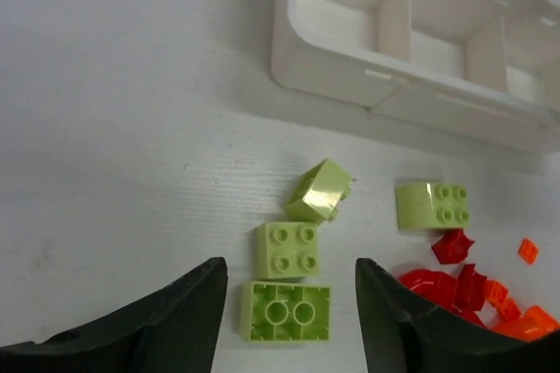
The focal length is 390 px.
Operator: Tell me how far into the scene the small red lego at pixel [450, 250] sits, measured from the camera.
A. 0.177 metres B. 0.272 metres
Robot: B
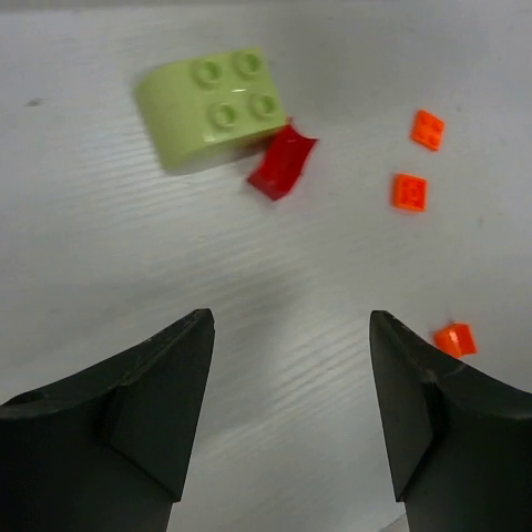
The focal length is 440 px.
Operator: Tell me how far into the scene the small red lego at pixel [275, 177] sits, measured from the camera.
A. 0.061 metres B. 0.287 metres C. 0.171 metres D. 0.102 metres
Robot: C
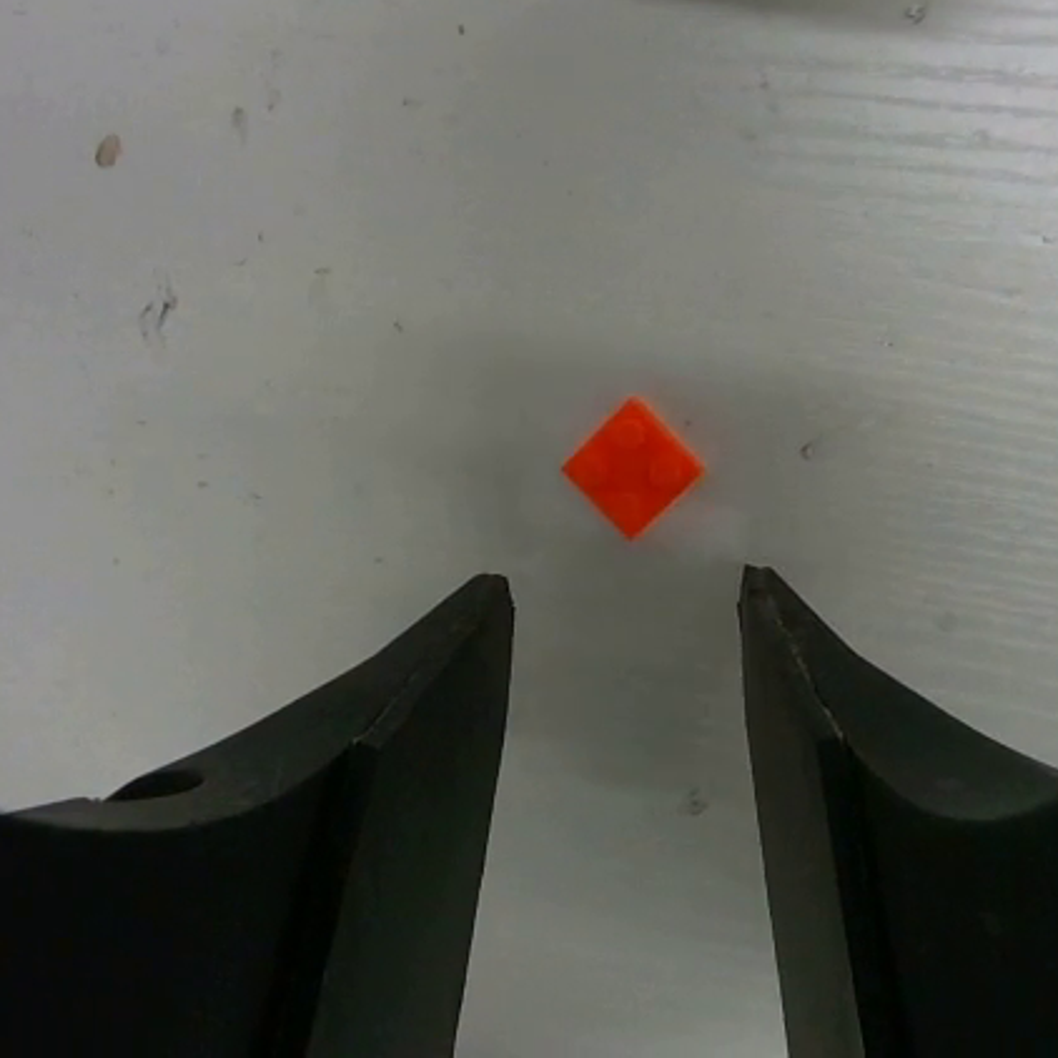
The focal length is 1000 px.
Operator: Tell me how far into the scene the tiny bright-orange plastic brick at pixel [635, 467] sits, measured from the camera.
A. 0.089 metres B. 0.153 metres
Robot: B
